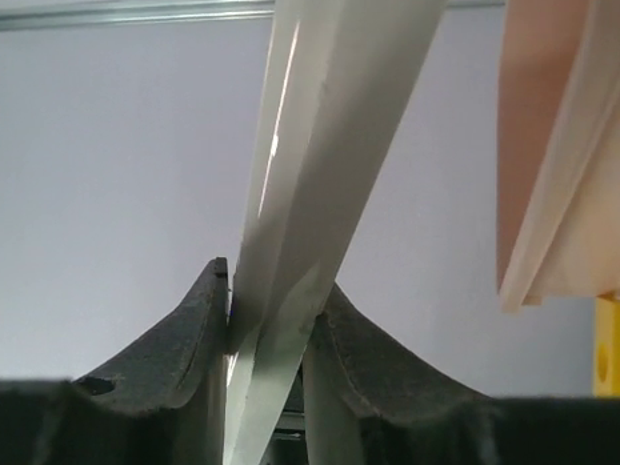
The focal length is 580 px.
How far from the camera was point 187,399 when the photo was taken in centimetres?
6.6

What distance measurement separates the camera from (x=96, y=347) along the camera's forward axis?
88.2 centimetres

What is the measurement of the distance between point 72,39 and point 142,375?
36.84 inches

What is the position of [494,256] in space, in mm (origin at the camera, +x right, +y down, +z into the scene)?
(231, 29, 743)

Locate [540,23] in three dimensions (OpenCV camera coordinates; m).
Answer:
(0.156, -0.142, 0.391)

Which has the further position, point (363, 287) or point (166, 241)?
point (166, 241)

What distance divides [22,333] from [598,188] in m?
0.92

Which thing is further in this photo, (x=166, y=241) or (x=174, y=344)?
(x=166, y=241)

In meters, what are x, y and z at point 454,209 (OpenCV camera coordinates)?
(0.184, -0.030, 0.752)

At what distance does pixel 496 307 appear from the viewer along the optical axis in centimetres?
74.5

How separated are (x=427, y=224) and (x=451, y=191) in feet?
0.17

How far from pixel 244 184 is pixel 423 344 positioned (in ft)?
1.07

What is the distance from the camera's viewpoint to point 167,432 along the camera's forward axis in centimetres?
4.3

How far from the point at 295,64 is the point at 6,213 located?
3.188 ft

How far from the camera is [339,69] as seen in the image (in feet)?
0.25

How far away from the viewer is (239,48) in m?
0.81

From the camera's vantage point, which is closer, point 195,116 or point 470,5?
point 470,5

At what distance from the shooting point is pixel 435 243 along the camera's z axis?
0.76 m

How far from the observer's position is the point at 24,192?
905mm

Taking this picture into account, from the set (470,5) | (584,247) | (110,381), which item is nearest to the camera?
(110,381)

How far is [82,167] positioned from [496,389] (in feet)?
2.22

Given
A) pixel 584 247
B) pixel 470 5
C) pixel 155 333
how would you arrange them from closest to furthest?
1. pixel 155 333
2. pixel 584 247
3. pixel 470 5

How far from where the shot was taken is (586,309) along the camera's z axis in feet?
2.35
